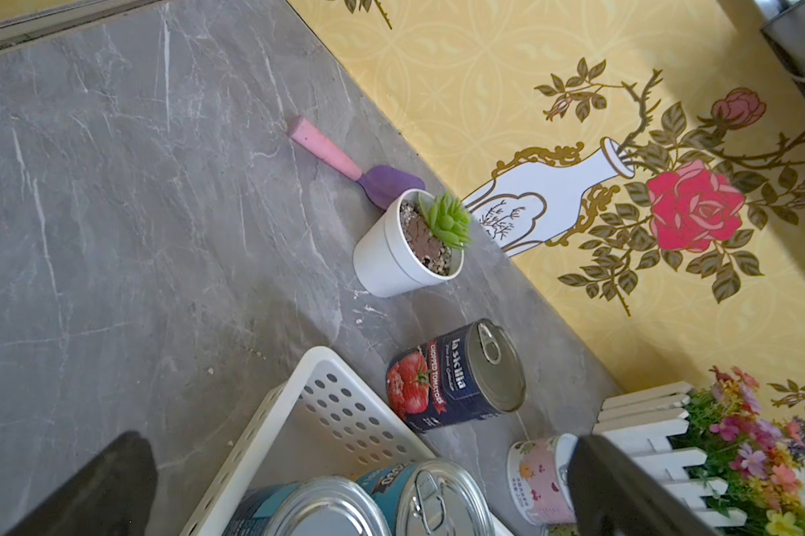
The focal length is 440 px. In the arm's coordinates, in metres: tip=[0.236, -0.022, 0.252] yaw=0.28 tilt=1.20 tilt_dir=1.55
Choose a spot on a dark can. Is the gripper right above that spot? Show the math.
Dark can: at (458, 381)
Spot straight below the gripper: (98, 517)
Error right in the image ≈ 0.228 m
Error up in the image ≈ 0.092 m
Image right, in the arm's axes = (cos(yaw), sin(yaw)) = (cos(0.28), sin(0.28)) = (0.961, 0.276)
Image up, in the arm's axes = (-sin(yaw), cos(yaw)) = (-0.276, 0.961)
Move = error right × image right + error up × image up = 0.228 × (0.961, 0.276) + 0.092 × (-0.276, 0.961) = (0.194, 0.151) m
Goal = tip + move = (0.236, -0.022) + (0.194, 0.151) = (0.430, 0.129) m
Distance to move = √(0.194² + 0.151²) = 0.246 m
Lined up (within 0.02 m)? 0.246 ≥ 0.02, so no
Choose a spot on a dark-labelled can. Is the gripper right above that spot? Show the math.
Dark-labelled can: at (431, 501)
Spot straight below the gripper: (98, 517)
Error right in the image ≈ 0.166 m
Error up in the image ≈ 0.009 m
Image right, in the arm's axes = (cos(yaw), sin(yaw)) = (cos(0.28), sin(0.28)) = (0.961, 0.276)
Image up, in the arm's axes = (-sin(yaw), cos(yaw)) = (-0.276, 0.961)
Move = error right × image right + error up × image up = 0.166 × (0.961, 0.276) + 0.009 × (-0.276, 0.961) = (0.157, 0.054) m
Goal = tip + move = (0.236, -0.022) + (0.157, 0.054) = (0.393, 0.032) m
Distance to move = √(0.157² + 0.054²) = 0.166 m
Lined up (within 0.02 m)? 0.166 ≥ 0.02, so no
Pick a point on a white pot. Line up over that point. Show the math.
White pot: at (392, 272)
Spot straight below the gripper: (98, 517)
Error right in the image ≈ 0.195 m
Error up in the image ≈ 0.192 m
Image right, in the arm's axes = (cos(yaw), sin(yaw)) = (cos(0.28), sin(0.28)) = (0.961, 0.276)
Image up, in the arm's axes = (-sin(yaw), cos(yaw)) = (-0.276, 0.961)
Move = error right × image right + error up × image up = 0.195 × (0.961, 0.276) + 0.192 × (-0.276, 0.961) = (0.134, 0.238) m
Goal = tip + move = (0.236, -0.022) + (0.134, 0.238) = (0.370, 0.216) m
Distance to move = √(0.134² + 0.238²) = 0.273 m
Lined up already (within 0.02 m)? 0.273 ≥ 0.02, so no
